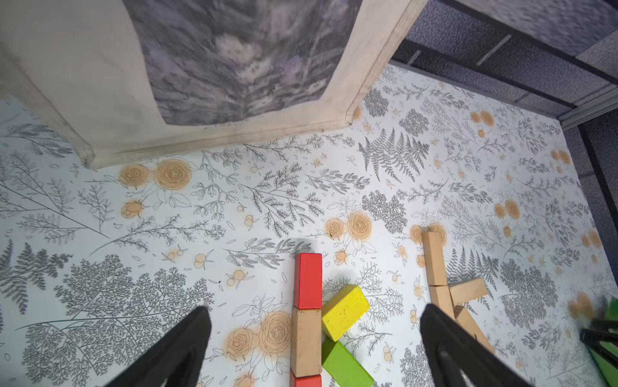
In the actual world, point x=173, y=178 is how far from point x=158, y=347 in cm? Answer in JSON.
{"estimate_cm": 23.8}
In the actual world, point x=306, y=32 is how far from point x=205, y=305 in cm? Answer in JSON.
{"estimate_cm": 26.6}
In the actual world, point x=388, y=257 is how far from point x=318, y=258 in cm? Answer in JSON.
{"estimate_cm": 12.6}
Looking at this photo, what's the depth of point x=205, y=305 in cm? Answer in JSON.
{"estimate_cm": 24.2}
